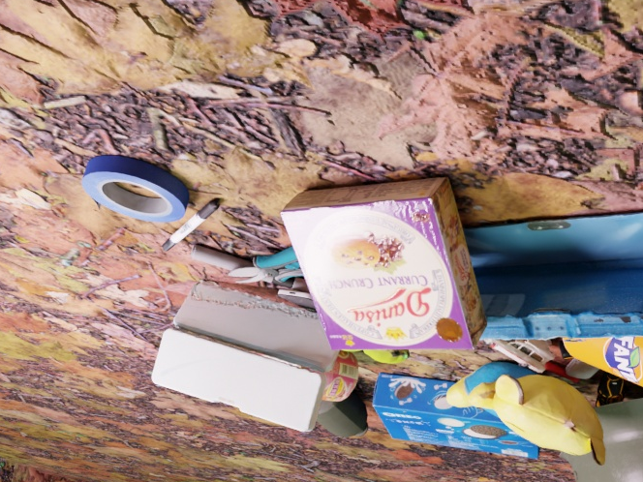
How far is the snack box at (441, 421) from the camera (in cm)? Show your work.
Endpoints: (384, 424), (538, 446)
Physical size: about 23.0 cm
Size in pixels = sqrt((538 - 384)^2 + (446 - 424)^2) = 156 px
Focal length: about 890 px
Distance = focal length * physical size / size in pixels = 890 * 23.0 / 156 = 131.2 cm
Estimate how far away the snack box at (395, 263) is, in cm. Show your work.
Endpoints: (282, 210), (473, 347)
Physical size: about 20.1 cm
Size in pixels = sqrt((473 - 282)^2 + (347 - 210)^2) = 235 px
Distance = focal length * physical size / size in pixels = 890 * 20.1 / 235 = 76.1 cm
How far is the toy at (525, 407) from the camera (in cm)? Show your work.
Endpoints: (452, 386), (606, 458)
Physical size: about 20.1 cm
Size in pixels = sqrt((606 - 452)^2 + (458 - 386)^2) = 170 px
Distance = focal length * physical size / size in pixels = 890 * 20.1 / 170 = 105.2 cm
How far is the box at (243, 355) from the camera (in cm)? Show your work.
Endpoints: (162, 333), (324, 386)
Physical size: about 18.7 cm
Size in pixels = sqrt((324 - 162)^2 + (386 - 333)^2) = 170 px
Distance = focal length * physical size / size in pixels = 890 * 18.7 / 170 = 97.9 cm
